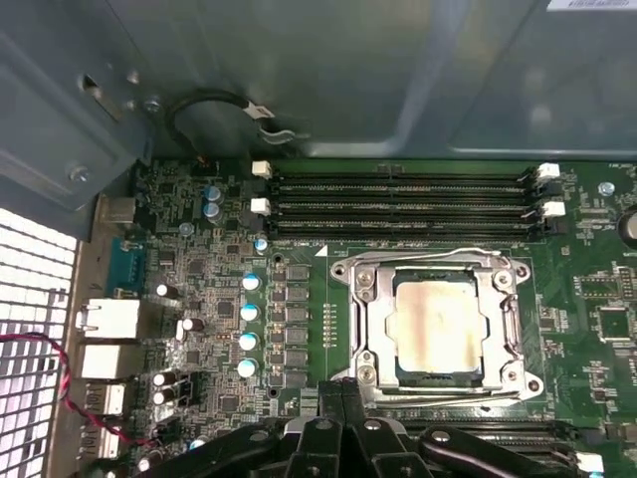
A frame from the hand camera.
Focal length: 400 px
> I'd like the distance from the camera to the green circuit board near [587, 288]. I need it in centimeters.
Looks like 20.2 cm.
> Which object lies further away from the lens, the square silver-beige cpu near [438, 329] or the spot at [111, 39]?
The square silver-beige cpu near [438, 329] sits farther back.
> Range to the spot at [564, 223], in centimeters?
Approximately 19.1 cm.
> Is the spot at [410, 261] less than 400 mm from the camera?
yep
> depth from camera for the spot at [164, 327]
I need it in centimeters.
Roughly 19.8 cm from the viewpoint.
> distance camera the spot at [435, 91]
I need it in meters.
Somewhere near 0.164 m.
